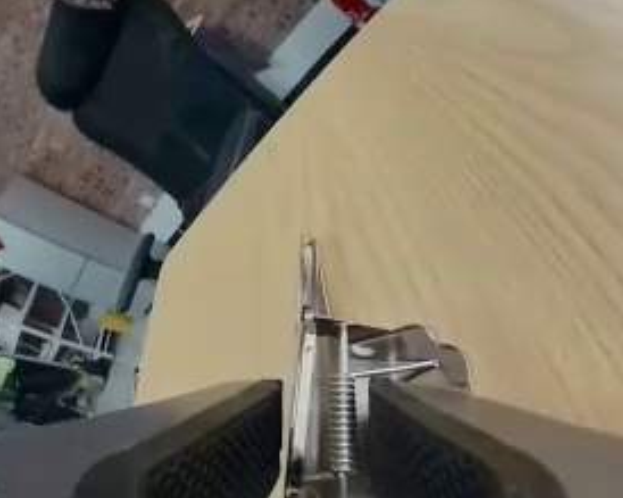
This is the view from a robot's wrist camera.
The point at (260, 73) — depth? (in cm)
214.8 cm.
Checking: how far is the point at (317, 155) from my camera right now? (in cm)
22.7 cm.
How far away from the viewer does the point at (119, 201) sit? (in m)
2.713 m.
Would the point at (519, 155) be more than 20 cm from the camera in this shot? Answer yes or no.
No.
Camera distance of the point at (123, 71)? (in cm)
71.9 cm.
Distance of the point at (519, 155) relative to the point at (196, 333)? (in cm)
25.1 cm.
